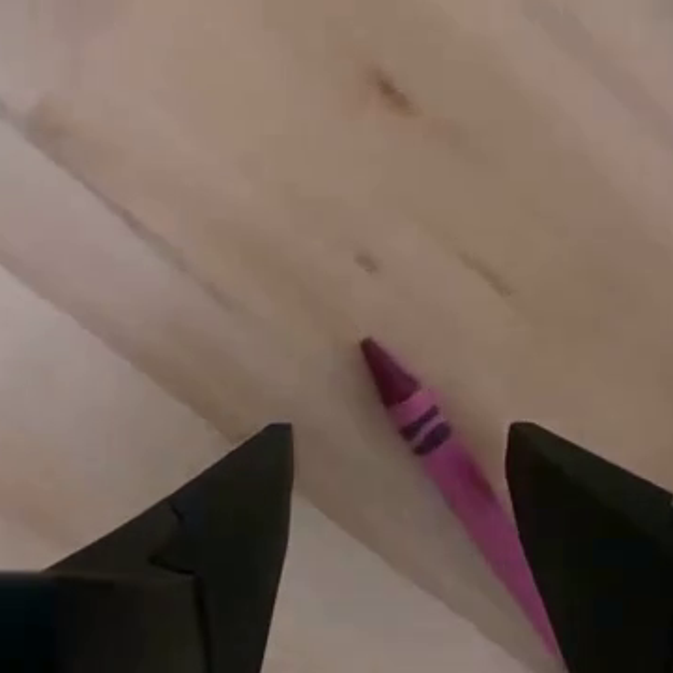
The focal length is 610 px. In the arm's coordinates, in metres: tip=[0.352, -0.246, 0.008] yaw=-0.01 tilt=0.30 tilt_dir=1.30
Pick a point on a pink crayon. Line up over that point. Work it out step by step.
Pink crayon: at (410, 402)
Where the gripper would land: (401, 432)
Gap right in the image ~ 0.002 m
Gap up in the image ~ 0.006 m
Image right, in the arm's axes = (cos(yaw), sin(yaw)) = (cos(-0.01), sin(-0.01)) = (1.000, -0.010)
Image up, in the arm's axes = (-sin(yaw), cos(yaw)) = (0.010, 1.000)
Move = gap right * image right + gap up * image up = 0.002 * (1.000, -0.010) + 0.006 * (0.010, 1.000) = (0.002, 0.006) m
Goal = tip + move = (0.352, -0.246) + (0.002, 0.006) = (0.354, -0.240) m
Length of the move = sqrt(0.002**2 + 0.006**2) = 0.006 m
Lined up before the move (within 0.02 m)? 0.006 < 0.02, so yes
